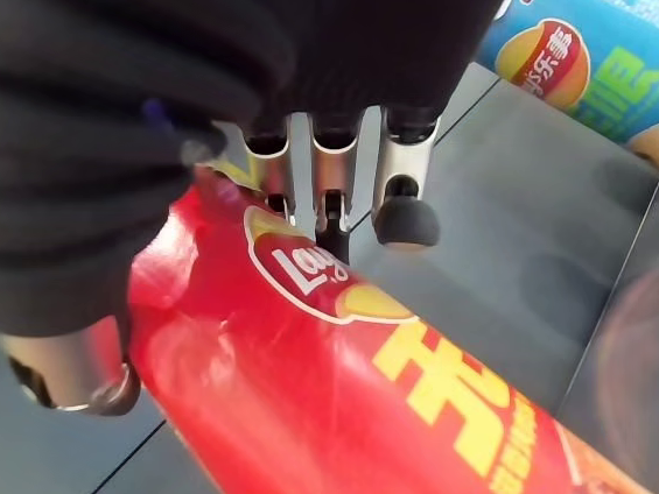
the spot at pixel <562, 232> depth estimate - 39.6 centimeters
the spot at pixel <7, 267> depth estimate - 5.1 centimeters
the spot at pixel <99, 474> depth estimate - 22.8 centimeters
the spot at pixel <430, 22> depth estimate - 6.4 centimeters
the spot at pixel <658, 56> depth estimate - 16.2 centimeters
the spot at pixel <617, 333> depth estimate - 26.1 centimeters
